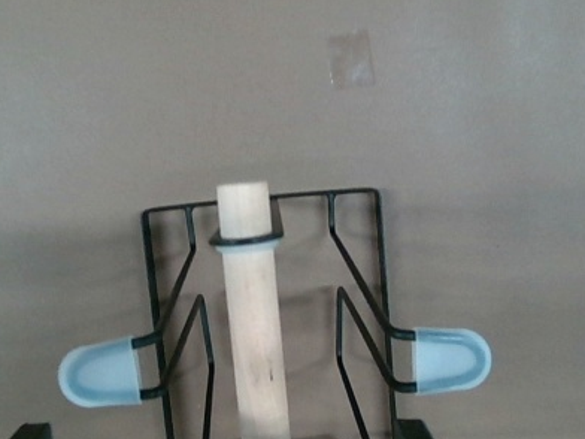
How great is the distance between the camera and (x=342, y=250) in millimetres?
318

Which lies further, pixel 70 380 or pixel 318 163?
pixel 318 163

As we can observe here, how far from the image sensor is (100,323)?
32.3 centimetres

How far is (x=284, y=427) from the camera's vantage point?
0.160m

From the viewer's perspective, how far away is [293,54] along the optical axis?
312 mm

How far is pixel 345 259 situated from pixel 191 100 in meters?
0.120

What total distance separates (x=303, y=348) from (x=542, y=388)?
13.7cm

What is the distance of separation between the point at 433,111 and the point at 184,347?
18.9 cm

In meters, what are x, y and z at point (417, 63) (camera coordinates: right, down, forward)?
(0.067, -0.084, 0.315)

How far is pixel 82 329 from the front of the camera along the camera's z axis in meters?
0.323

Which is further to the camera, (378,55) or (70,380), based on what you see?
(378,55)

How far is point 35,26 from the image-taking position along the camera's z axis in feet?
1.003

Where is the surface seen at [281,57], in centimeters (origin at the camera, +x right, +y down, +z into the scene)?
(-0.6, -8.7, 31.2)

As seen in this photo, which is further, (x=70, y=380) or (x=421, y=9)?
(x=421, y=9)

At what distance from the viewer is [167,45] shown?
309 mm

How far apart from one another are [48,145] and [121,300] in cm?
9.5

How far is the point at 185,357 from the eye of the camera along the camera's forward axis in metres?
0.326

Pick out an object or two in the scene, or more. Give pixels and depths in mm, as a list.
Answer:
- wooden rod (261,374): 154 mm
